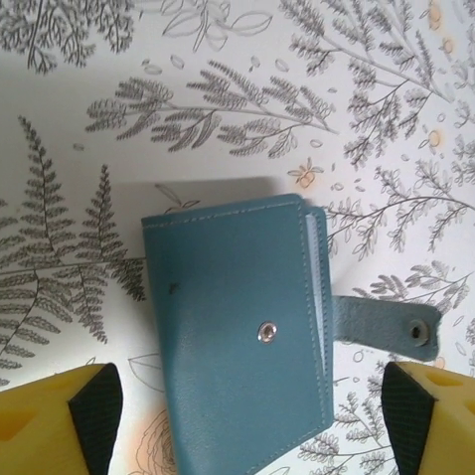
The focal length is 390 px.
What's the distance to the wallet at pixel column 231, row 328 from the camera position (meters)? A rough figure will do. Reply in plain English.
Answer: The wallet at pixel column 231, row 328 is at a depth of 0.14 metres.
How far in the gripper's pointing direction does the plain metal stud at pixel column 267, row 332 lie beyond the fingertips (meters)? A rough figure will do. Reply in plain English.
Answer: Projected onto the approach axis, the distance from the fingertips to the plain metal stud at pixel column 267, row 332 comes to 0.05 metres.
